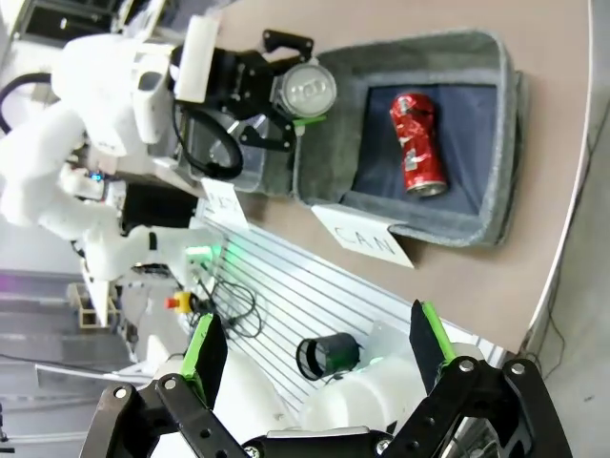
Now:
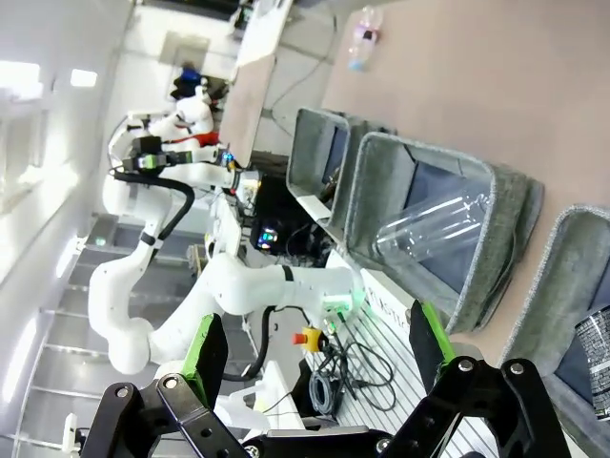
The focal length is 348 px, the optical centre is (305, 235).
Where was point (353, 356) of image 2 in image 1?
[220, 302]
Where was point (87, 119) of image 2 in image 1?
out of view
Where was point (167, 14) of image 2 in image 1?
[41, 49]
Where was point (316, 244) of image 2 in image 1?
hidden
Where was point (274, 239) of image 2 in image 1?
hidden
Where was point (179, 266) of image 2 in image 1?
[60, 308]
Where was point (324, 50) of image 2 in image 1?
hidden
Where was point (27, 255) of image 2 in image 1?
out of view
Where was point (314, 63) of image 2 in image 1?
hidden
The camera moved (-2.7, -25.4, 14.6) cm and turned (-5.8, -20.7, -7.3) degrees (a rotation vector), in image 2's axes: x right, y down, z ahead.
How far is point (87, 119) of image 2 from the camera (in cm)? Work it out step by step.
Same point in image 1: out of view, so can't triangulate
Depth ≈ 363.2 cm
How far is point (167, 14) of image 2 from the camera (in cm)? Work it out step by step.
Same point in image 1: (41, 49)
Lens distortion: too large to triangulate
Depth ≈ 411.6 cm
